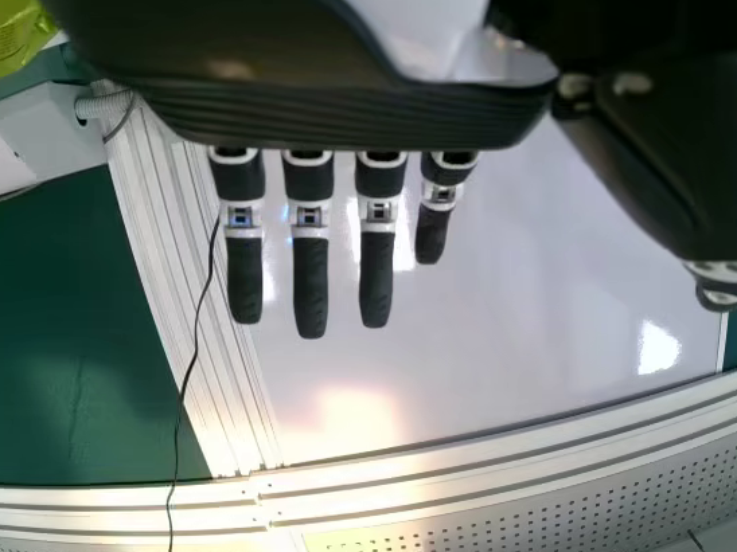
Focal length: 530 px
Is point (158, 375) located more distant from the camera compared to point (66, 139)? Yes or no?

yes

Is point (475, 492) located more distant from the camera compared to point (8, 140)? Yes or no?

yes

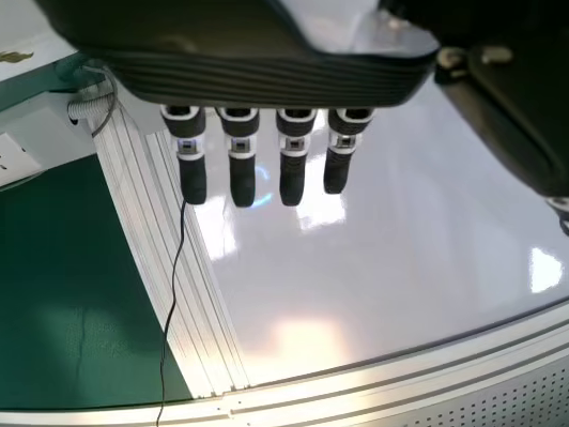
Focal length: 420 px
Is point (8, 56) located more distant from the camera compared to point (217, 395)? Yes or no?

no

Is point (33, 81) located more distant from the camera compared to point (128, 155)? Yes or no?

no

